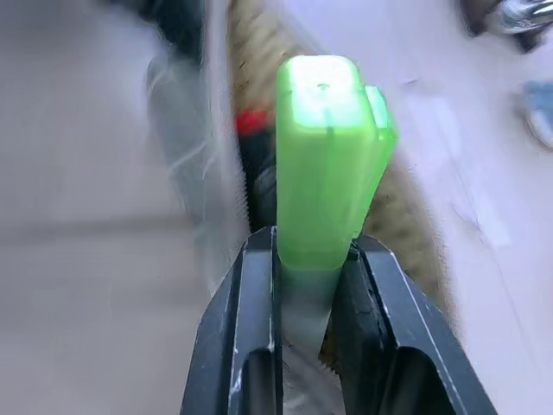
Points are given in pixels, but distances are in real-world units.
(1) how far apart the spot at pixel (367, 262) and the spot at pixel (154, 111)
No need to be exact.
Solution: ~0.20 metres
(2) Is the spot at pixel (498, 293) more distant from the camera than 0.6 metres?
Solution: no
(3) Measure the straight-line distance from the spot at pixel (435, 306) to the spot at pixel (323, 151). No need to be exact.
Solution: ~0.04 metres
(4) Estimate the distance from the camera to the spot at pixel (367, 262). No need to be exact.
Solution: ~0.07 metres
(5) does the spot at pixel (154, 111) sit closer to the lens than the spot at pixel (435, 306) does
Solution: no
(6) what is distance of the spot at pixel (511, 54) to the camera
No need to be exact.
Solution: ~0.46 metres
(7) Find the depth of the spot at pixel (323, 151). No need to be exact.
Solution: ~0.06 metres
